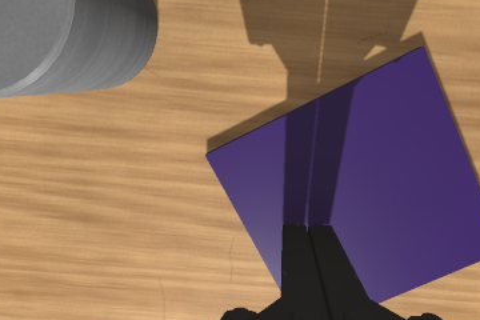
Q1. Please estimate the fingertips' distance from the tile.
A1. 0.031m

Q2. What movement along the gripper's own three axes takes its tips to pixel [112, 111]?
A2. 0.073m to the left; 0.045m up; 0.010m forward

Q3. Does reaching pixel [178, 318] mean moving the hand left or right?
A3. Left

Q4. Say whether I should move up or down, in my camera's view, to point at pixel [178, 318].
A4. Down

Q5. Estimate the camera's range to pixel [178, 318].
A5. 0.137m

